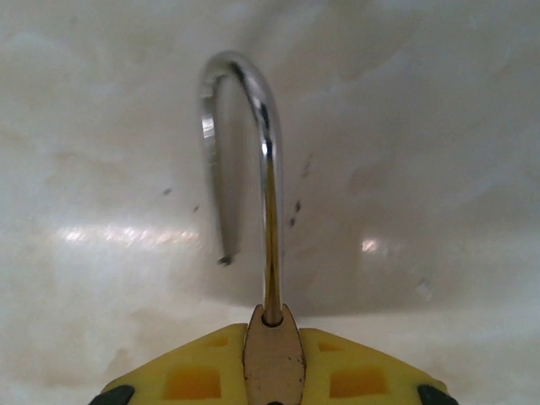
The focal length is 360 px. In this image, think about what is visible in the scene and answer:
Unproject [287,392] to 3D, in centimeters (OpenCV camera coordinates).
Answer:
(0.4, 3.8, 7.1)

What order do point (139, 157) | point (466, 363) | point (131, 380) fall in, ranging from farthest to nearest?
point (466, 363), point (139, 157), point (131, 380)

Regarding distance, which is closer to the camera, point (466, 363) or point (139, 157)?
point (139, 157)

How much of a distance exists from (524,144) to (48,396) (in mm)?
162

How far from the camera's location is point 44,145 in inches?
3.35

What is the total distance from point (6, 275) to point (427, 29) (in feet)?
0.407

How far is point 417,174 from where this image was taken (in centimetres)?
8.4

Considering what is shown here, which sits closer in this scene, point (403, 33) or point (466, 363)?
point (403, 33)

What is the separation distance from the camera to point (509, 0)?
69mm

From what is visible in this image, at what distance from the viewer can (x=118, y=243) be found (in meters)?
0.095

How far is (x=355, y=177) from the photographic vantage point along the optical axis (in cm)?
8.5

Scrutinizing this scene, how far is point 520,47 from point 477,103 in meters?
0.012

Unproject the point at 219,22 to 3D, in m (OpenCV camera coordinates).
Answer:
(-0.010, -0.036, 0.073)

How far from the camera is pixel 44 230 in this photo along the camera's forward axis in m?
0.095

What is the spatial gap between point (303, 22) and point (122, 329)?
3.83 inches

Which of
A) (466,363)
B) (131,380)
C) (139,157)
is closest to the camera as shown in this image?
(131,380)

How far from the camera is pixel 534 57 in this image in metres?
0.073

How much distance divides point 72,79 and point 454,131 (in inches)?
3.33

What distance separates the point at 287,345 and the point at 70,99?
0.240 ft

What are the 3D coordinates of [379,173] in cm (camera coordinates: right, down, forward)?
(2.5, -0.7, 8.4)

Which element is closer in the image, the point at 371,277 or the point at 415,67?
the point at 415,67

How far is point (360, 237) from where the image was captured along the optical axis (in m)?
0.091

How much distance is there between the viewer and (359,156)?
0.083 metres
